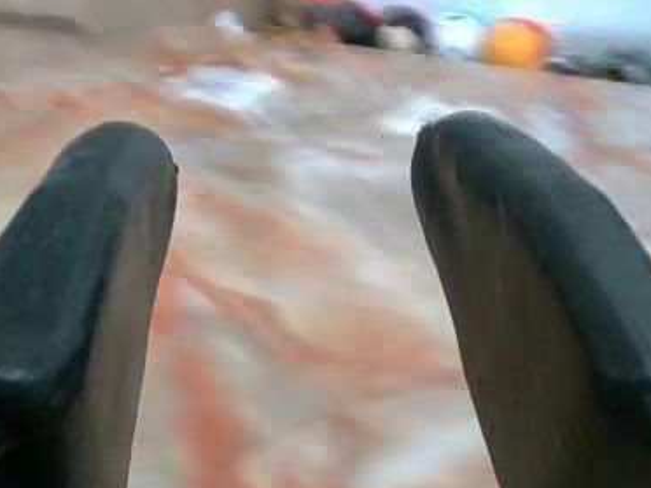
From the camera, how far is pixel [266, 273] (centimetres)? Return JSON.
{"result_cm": 37.1}

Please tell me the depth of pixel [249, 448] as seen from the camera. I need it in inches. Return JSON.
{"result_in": 10.4}

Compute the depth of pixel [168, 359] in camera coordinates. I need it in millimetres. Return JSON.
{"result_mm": 307}

